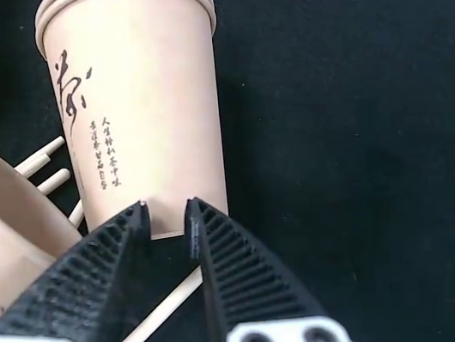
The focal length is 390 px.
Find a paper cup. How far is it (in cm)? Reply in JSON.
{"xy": [125, 30], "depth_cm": 12.3}
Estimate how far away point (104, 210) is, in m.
0.13
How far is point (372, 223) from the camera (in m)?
0.18
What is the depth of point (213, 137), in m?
0.14
